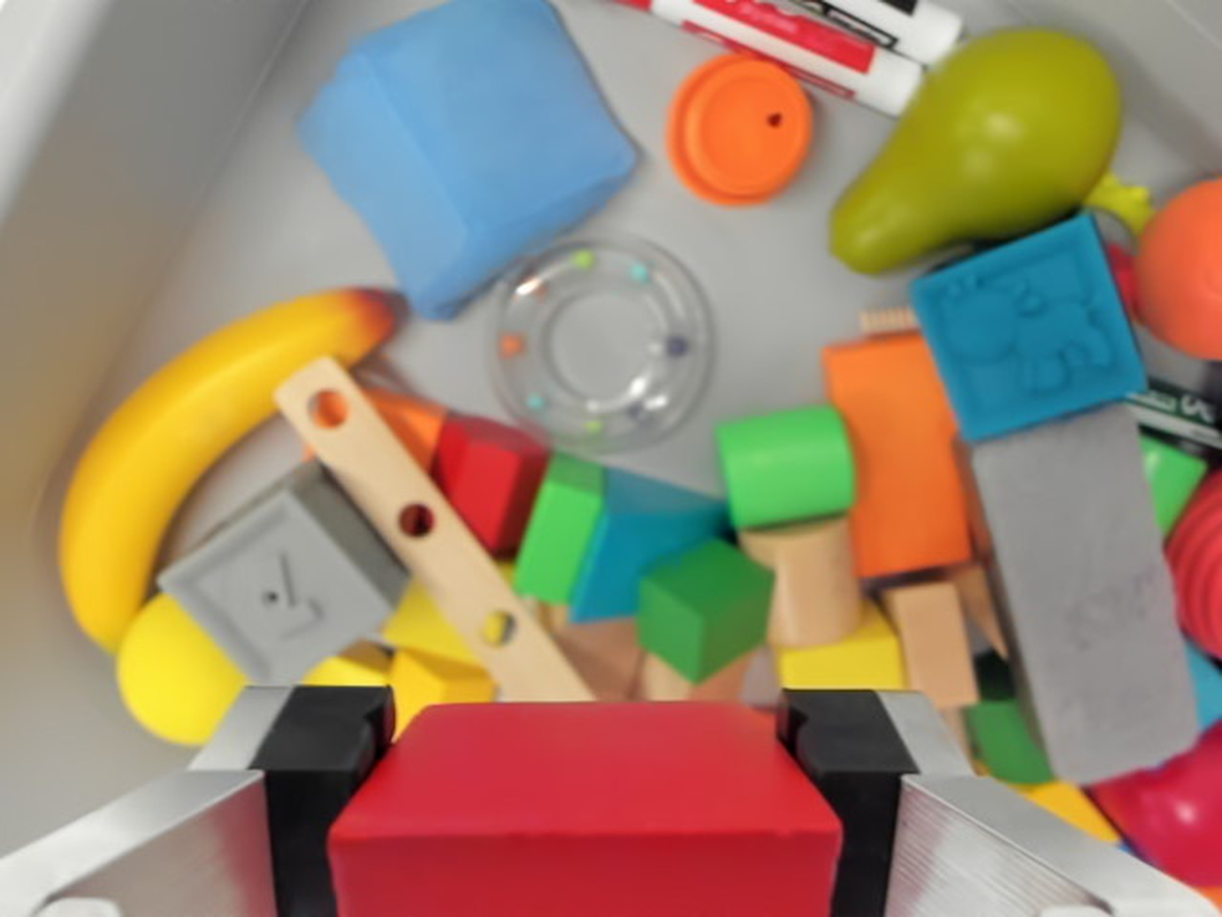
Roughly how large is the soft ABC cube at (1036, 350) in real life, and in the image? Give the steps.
Actual span ≈ 5.4 cm
Edge pixels: (998, 249), (1061, 415)
Span in pixels = √((1061 − 998)² + (415 − 249)²) = 178 px
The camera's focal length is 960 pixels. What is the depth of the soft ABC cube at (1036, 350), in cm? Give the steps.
Distance from the camera = focal length × actual span / span in pixels = 960 × 5.4 / 178 = 29.1 cm
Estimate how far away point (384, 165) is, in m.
0.314
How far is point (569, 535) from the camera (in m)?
0.344
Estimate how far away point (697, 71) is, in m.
0.327
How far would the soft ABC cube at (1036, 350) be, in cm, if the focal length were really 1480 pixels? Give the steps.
Distance from the camera = focal length × actual span / span in pixels = 1480 × 5.4 / 178 = 44.9 cm
